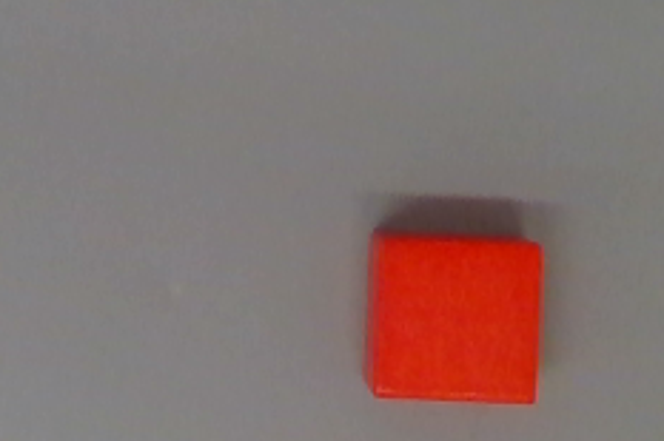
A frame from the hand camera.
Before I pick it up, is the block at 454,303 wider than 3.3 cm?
yes
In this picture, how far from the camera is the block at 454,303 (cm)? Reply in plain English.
Around 47.0 cm.
